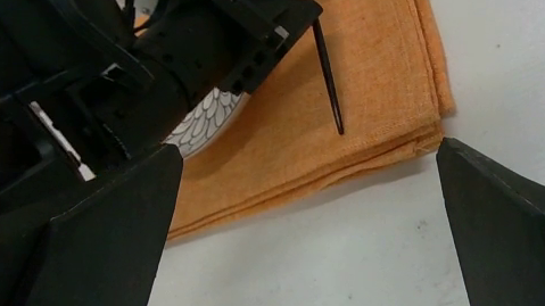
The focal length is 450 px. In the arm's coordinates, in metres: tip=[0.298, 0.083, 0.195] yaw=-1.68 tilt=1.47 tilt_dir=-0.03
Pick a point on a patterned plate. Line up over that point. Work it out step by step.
Patterned plate: pixel (220, 107)
Spot straight below the gripper: (497, 248)
Gap right in the picture ≈ -0.221 m
Gap up in the picture ≈ 0.161 m
Picture right, in the arm's axes = (cos(yaw), sin(yaw)) = (cos(-1.68), sin(-1.68)) = (-0.109, -0.994)
Picture up, in the arm's axes = (-sin(yaw), cos(yaw)) = (0.994, -0.109)
Move = gap right × picture right + gap up × picture up = -0.221 × (-0.109, -0.994) + 0.161 × (0.994, -0.109) = (0.184, 0.202) m
Target = tip + move = (0.298, 0.083) + (0.184, 0.202) = (0.482, 0.285) m
Length of the move = √(0.184² + 0.202²) = 0.273 m
Already lined up (within 0.02 m)? 0.273 ≥ 0.02, so no
